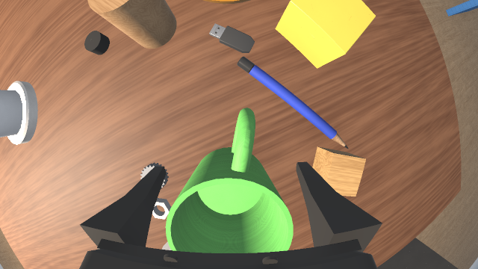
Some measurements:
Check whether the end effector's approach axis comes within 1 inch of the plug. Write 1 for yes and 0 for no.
0
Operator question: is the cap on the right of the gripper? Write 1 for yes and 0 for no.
0
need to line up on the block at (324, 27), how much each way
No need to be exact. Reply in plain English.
Approximately 3 inches right and 3 inches up.
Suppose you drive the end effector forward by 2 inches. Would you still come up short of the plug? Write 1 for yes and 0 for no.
1
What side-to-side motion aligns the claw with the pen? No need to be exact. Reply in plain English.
Estimate: 2 inches right.
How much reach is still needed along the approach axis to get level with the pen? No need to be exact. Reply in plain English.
3 inches along the approach axis.
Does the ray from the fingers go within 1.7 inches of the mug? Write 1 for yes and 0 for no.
0
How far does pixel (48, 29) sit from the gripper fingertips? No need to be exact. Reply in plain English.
12 inches.
